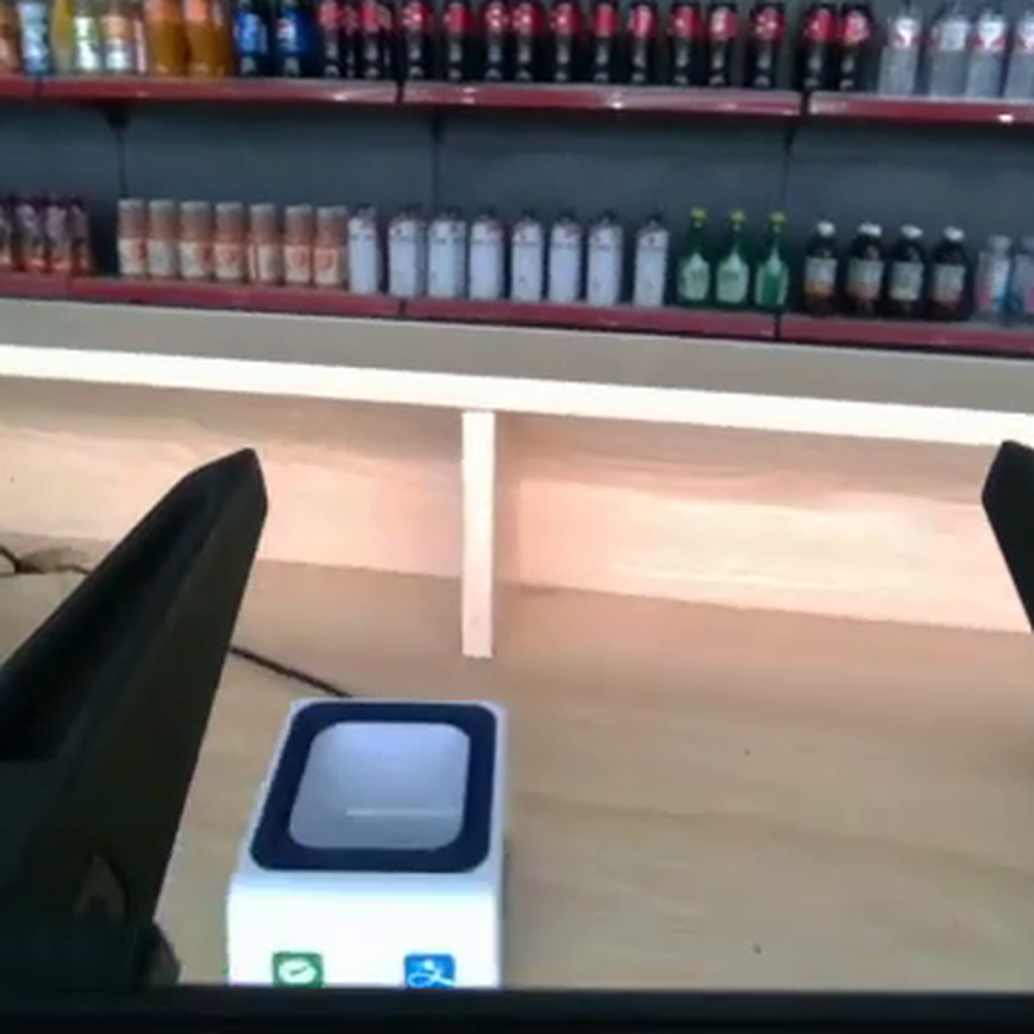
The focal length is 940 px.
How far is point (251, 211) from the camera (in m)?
2.079
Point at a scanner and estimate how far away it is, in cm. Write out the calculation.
Position in the image: (374, 860)
Endpoints: (245, 842), (501, 842)
Apparent span = 501 - 245 = 256 px
Real span ≈ 7.6 cm
Distance from the camera = focal length * real span / apparent span = 940 * 7.6 / 256 = 27.9 cm
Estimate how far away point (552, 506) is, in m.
0.648
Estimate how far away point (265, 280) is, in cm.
212.1
